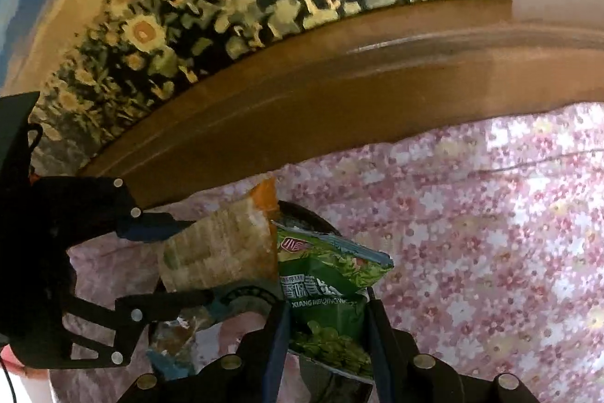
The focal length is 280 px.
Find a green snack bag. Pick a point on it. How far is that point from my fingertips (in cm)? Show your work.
Where the fingertips would meet: pixel (332, 312), depth ≈ 12.9 cm
Green snack bag: pixel (327, 274), depth ≈ 11.2 cm
Ahead = object depth − fingertip depth = 11.2 − 12.9 = -1.7 cm
Right of the fingertips ≈ -0.2 cm
Down from the fingertips ≈ -2.1 cm
Distance = √(ahead² + right² + down²) = √((-1.7)² + (-0.2)² + (-2.1)²) = 2.7 cm
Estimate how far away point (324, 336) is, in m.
0.109
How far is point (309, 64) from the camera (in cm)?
12.7
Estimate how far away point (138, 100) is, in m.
0.166
